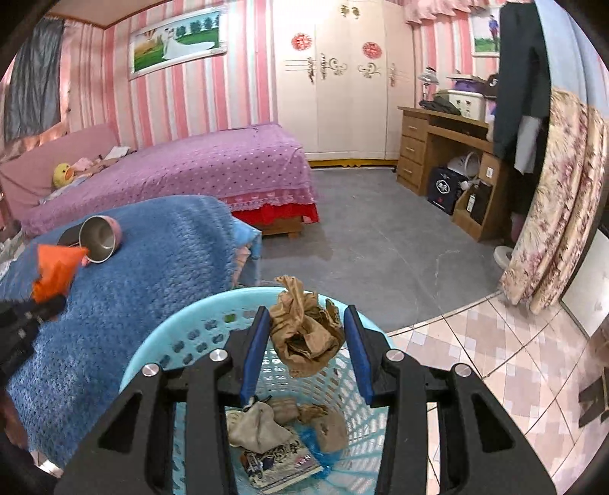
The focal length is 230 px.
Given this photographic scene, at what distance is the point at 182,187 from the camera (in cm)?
92.9

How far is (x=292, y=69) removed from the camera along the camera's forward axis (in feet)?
5.767

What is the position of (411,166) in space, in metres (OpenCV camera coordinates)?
(0.902, -0.707, 1.766)

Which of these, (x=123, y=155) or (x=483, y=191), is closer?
(x=483, y=191)

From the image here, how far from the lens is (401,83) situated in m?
1.957

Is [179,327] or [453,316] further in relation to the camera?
[453,316]

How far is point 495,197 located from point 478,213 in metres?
0.176

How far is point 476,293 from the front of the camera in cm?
84.4

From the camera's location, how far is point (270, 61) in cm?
209.4

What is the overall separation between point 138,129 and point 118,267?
10.144 feet

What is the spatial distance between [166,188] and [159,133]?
2.178m

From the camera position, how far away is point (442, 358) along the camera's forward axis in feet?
2.059

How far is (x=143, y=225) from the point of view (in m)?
0.362

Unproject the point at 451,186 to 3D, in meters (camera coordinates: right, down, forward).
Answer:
(1.053, -0.458, 1.419)

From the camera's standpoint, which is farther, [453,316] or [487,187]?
[487,187]

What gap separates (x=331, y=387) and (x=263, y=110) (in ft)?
9.575

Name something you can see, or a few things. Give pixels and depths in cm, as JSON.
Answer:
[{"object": "purple bed", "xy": [190, 168], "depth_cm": 91.0}, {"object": "crumpled brown paper", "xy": [305, 328], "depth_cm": 11.6}, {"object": "wooden desk", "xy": [438, 145], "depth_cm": 149.5}, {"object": "basket", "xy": [168, 331], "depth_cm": 19.4}]

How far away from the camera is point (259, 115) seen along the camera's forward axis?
8.130 feet
